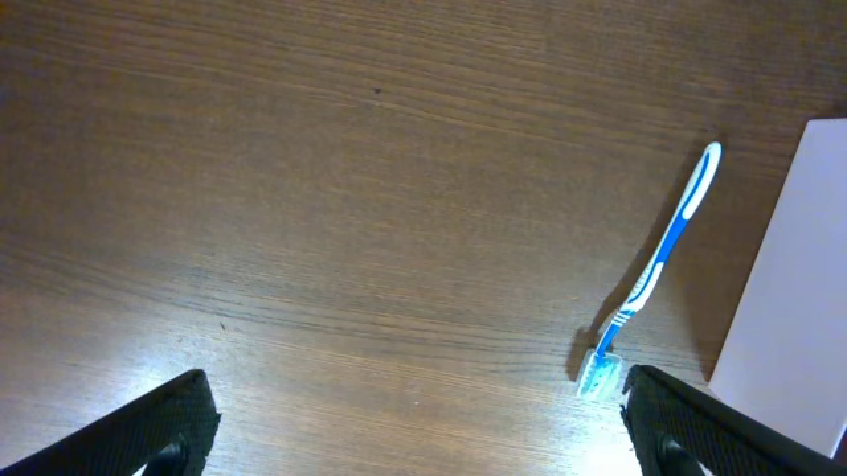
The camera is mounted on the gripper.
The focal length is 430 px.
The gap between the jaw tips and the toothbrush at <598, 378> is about 0.248 m.
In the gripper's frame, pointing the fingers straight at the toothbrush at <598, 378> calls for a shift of 0.122 m to the right and 0.148 m down.
